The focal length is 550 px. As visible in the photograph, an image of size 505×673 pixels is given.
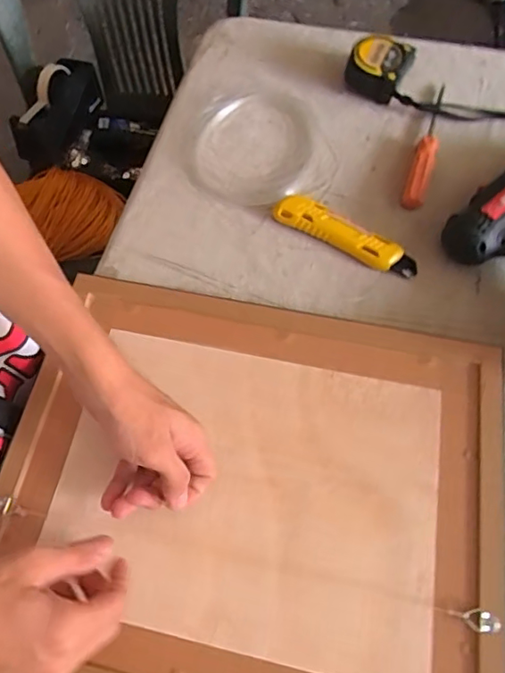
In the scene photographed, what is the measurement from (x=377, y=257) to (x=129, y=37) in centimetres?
77.3

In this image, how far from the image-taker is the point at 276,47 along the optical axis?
65.6cm

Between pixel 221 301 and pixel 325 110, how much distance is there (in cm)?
27.5

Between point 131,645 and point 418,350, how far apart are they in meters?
0.32

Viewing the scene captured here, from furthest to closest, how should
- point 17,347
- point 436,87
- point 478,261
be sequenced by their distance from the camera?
point 436,87 > point 478,261 > point 17,347

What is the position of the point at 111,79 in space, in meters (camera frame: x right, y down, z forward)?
(-0.293, -0.533, 1.084)

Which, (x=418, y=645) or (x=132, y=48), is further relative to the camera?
(x=132, y=48)

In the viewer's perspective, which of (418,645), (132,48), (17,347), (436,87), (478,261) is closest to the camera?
(418,645)

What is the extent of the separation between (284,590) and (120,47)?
1008mm

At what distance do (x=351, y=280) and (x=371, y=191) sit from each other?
110 millimetres

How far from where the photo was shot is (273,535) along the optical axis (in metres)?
0.42

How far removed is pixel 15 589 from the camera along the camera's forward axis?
13.12 inches

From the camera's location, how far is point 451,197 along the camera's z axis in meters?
0.55

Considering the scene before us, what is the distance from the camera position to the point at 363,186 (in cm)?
57.6

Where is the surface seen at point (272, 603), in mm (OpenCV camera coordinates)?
(13, 186, 405)

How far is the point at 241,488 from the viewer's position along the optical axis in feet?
1.41

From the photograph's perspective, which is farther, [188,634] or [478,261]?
[478,261]

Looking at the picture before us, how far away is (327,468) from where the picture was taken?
44.4cm

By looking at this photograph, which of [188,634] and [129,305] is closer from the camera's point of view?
[188,634]

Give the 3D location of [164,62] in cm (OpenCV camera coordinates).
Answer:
(-17.2, -53.8, 102.6)

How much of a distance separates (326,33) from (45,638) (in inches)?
26.71

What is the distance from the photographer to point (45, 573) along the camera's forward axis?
35.2cm

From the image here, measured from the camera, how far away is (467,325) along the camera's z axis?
0.49 meters
